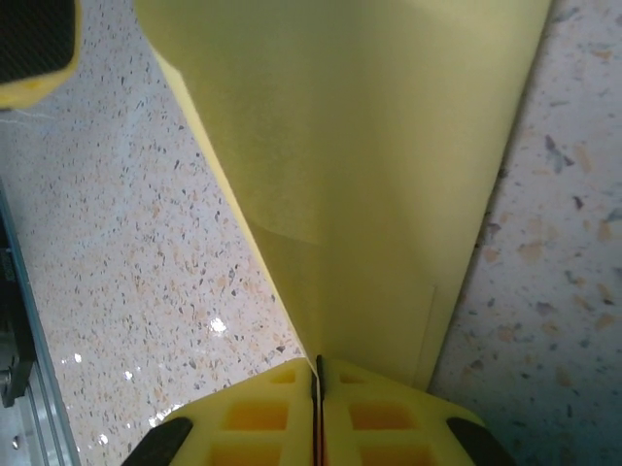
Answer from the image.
distance from camera to point (362, 398) (cm)?
Looks like 7.0cm.
Is point (452, 116) less than 20cm out from the lens?
yep
what depth is point (288, 375) at
(Unit: cm)
It's roughly 8.0cm from the lens.
Find the depth of point (546, 410). (Unit: cm)
It's roughly 6.6cm from the lens.
Report the depth value at point (366, 238). (Unit: cm)
8.2cm, roughly.
Along the viewing direction, how far away is point (266, 280) (cm)?
Roughly 11.5cm from the viewpoint.
Estimate the distance from the camera to point (191, 417). (Unit: cm)
Its depth is about 6.3cm.
